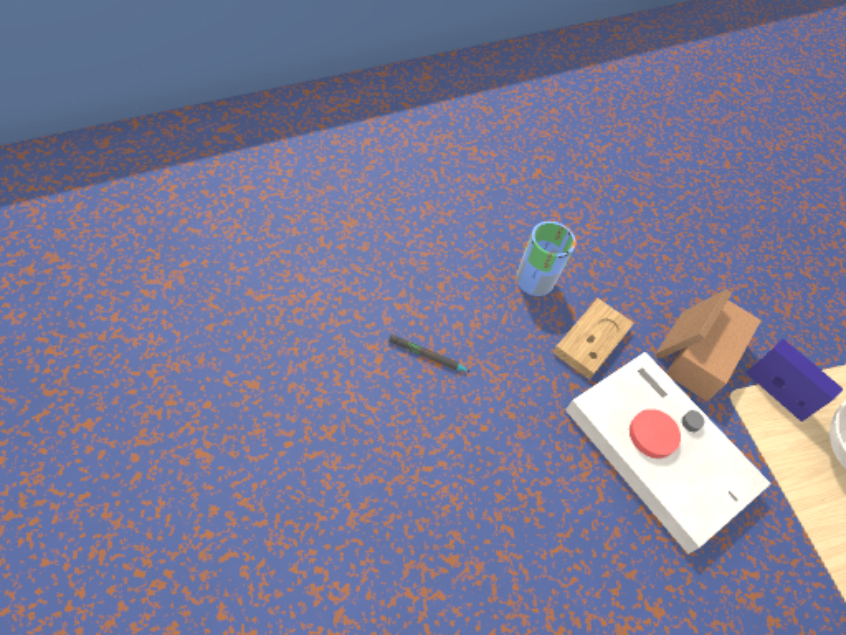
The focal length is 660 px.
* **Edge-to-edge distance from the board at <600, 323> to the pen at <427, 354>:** 0.109 m
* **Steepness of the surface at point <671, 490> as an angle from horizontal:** 0 degrees
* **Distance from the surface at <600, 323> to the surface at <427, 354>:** 0.222 m
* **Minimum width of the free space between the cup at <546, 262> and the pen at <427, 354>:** 0.144 m
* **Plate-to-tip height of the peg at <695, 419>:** 0.010 m
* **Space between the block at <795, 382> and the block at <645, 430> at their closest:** 0.108 m
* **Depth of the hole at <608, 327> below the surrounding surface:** 0.003 m
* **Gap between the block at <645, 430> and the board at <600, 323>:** 0.013 m
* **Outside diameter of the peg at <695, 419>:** 0.022 m
